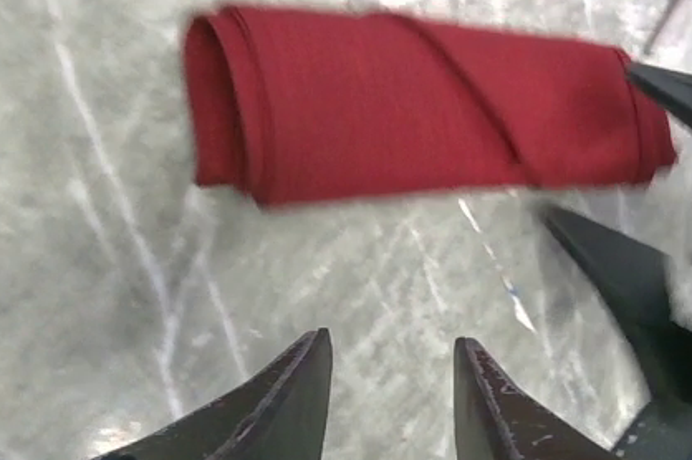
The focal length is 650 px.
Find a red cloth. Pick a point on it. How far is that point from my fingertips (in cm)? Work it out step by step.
Where the fingertips would meet: pixel (390, 350), depth ≈ 14.9 cm
Red cloth: pixel (313, 105), depth ≈ 25.0 cm
Forward = object depth − fingertip depth = 25.0 − 14.9 = 10.1 cm
Right of the fingertips ≈ -3.4 cm
Down from the fingertips ≈ -8.3 cm
Distance = √(forward² + right² + down²) = √(10.1² + (-3.4)² + (-8.3)²) = 13.5 cm
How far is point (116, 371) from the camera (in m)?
0.248
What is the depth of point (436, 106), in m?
0.287
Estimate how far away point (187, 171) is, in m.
0.261
